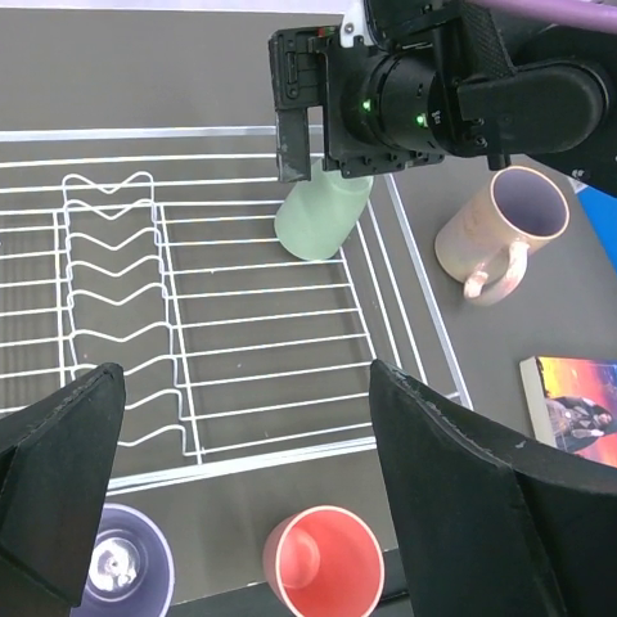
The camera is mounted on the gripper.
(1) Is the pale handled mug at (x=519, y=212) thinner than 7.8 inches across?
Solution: yes
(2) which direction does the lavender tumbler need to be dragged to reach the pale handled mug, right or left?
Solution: right
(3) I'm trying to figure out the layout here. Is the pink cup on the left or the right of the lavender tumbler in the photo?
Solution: right
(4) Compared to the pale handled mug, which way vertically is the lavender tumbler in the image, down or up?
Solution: down
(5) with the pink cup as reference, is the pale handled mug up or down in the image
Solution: up
